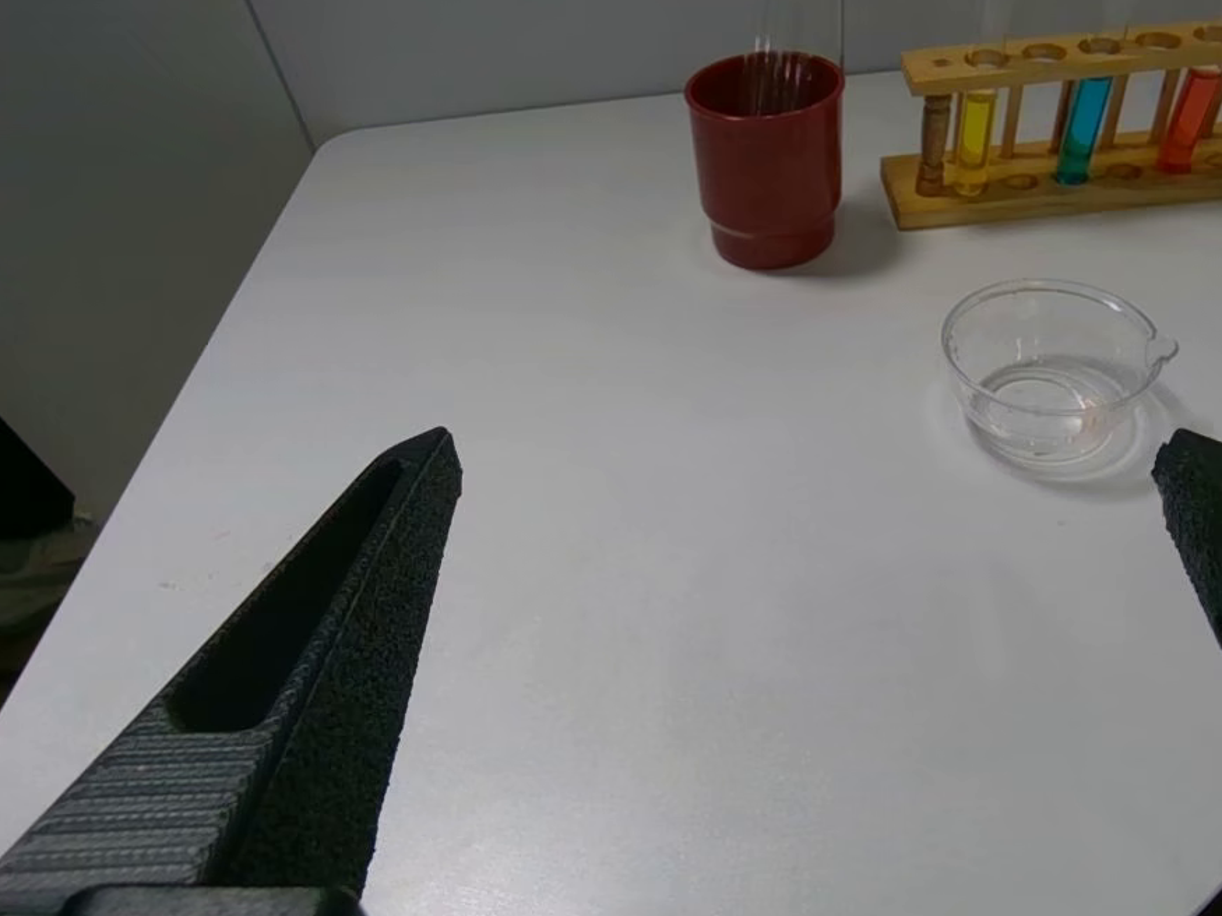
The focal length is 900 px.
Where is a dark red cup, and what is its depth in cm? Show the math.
Position in the image: (766, 157)
Edge pixels: (695, 160), (839, 164)
Apparent size = sqrt((839 - 695)^2 + (164 - 160)^2) = 144 px
True size: about 7.3 cm
Depth = focal length * true size / apparent size = 900 * 7.3 / 144 = 45.6 cm
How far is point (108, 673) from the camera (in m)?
0.347
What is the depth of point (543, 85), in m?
0.665
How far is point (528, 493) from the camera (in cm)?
39.2
